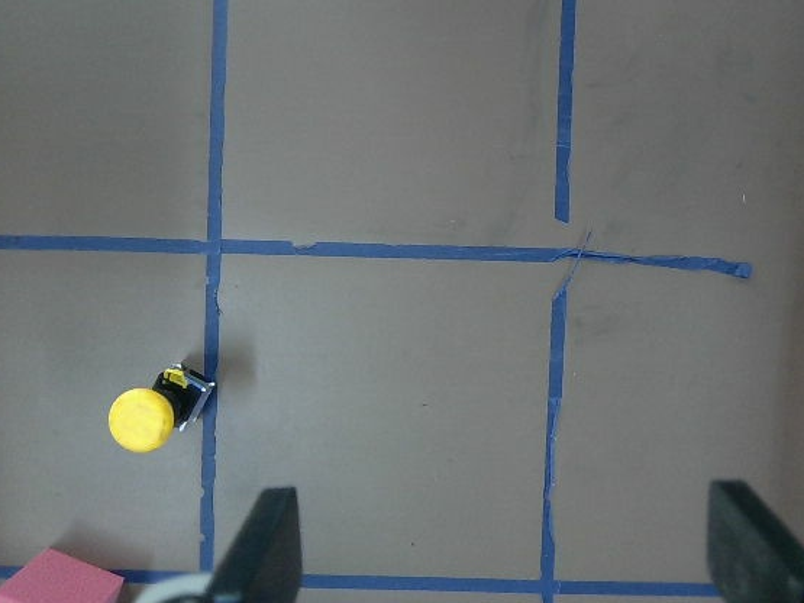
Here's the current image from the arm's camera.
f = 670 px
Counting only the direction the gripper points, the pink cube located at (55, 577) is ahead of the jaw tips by 10.2in.
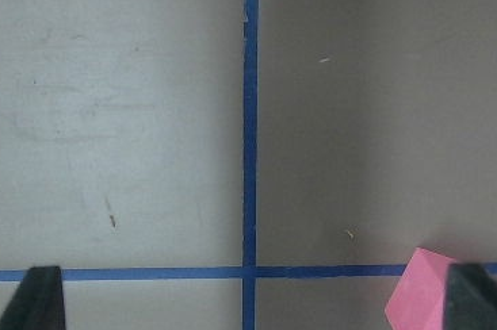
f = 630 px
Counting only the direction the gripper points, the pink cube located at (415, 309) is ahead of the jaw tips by 10.4in.
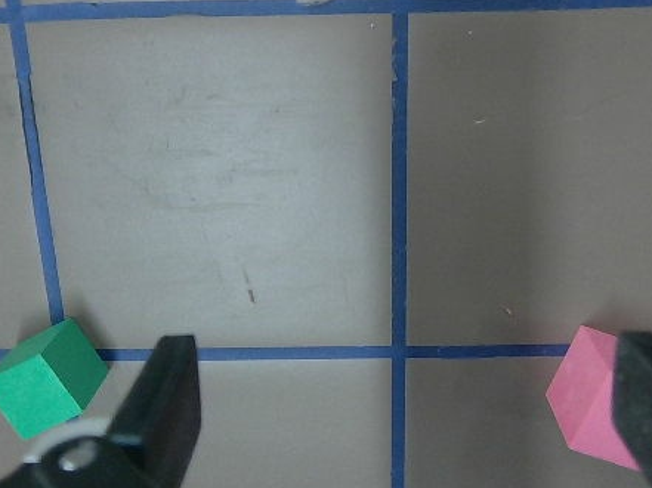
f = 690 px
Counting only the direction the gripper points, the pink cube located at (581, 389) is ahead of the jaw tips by 10.3in.
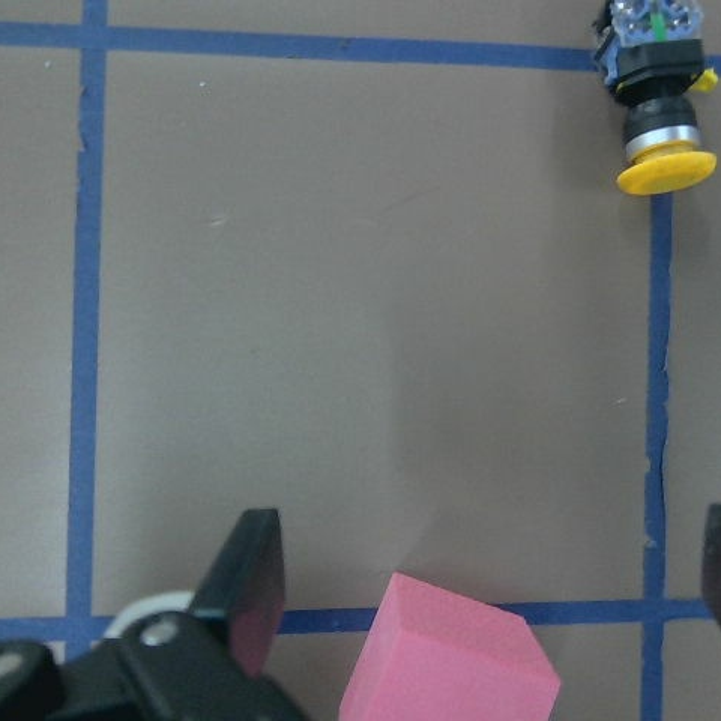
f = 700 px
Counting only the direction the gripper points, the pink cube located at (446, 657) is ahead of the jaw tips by 2.3in.
